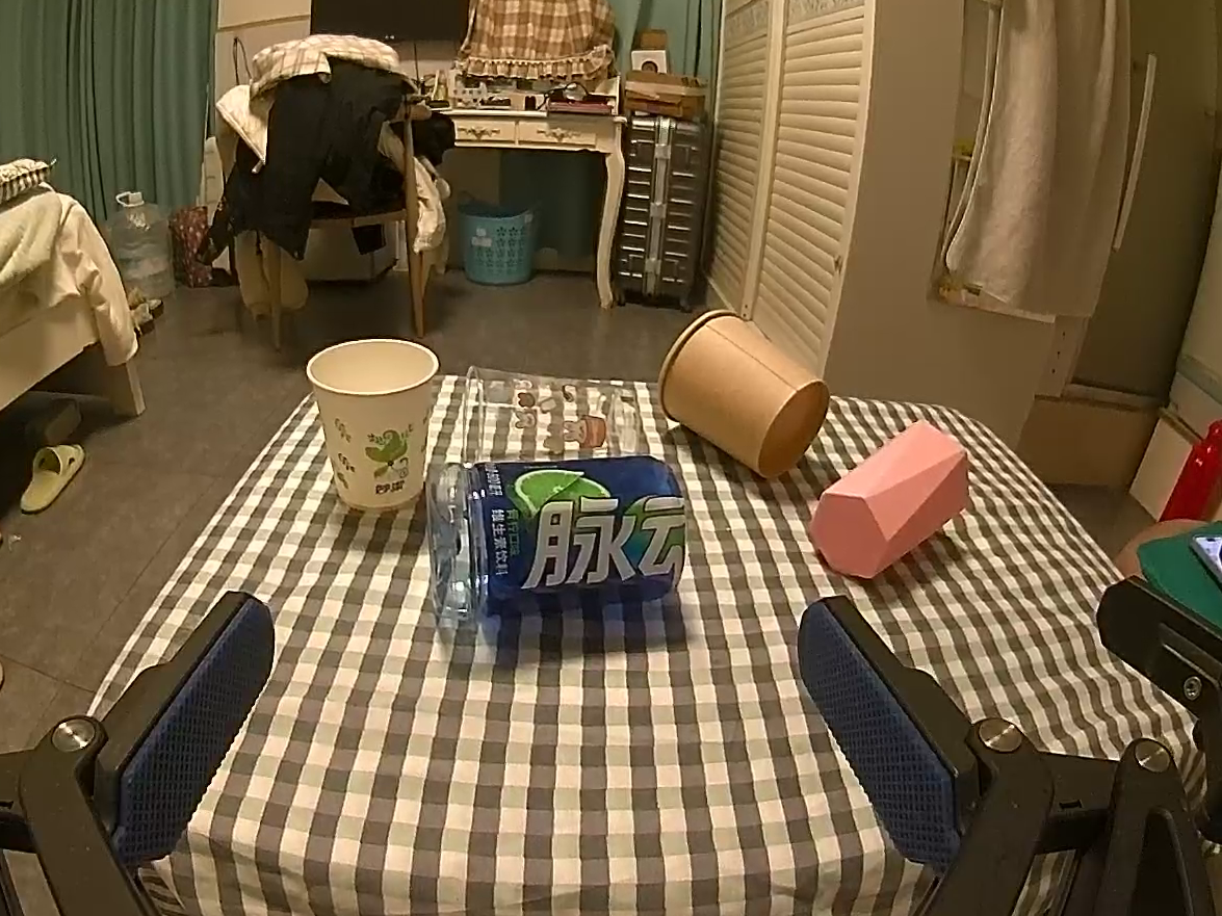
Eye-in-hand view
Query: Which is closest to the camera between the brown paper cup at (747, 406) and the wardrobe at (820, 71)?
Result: The brown paper cup.
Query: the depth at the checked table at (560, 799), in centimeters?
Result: Around 20.0 centimeters.
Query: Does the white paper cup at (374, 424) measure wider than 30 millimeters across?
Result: Yes.
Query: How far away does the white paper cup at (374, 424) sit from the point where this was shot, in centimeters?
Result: Around 32.0 centimeters.
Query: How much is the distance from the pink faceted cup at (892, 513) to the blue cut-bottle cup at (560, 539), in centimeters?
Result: Around 17.4 centimeters.
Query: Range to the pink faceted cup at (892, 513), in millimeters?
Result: Around 287 millimeters.
